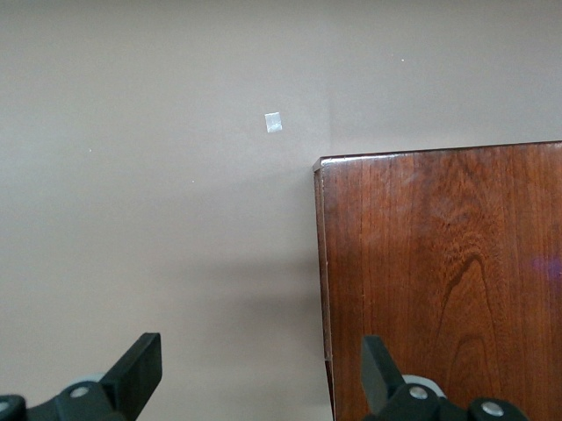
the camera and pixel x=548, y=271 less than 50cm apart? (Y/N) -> Y
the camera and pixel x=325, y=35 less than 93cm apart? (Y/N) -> Y
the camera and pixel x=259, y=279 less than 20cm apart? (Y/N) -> N
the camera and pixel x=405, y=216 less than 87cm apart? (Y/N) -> Y
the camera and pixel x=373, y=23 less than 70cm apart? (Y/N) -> Y
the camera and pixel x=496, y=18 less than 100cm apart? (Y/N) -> Y
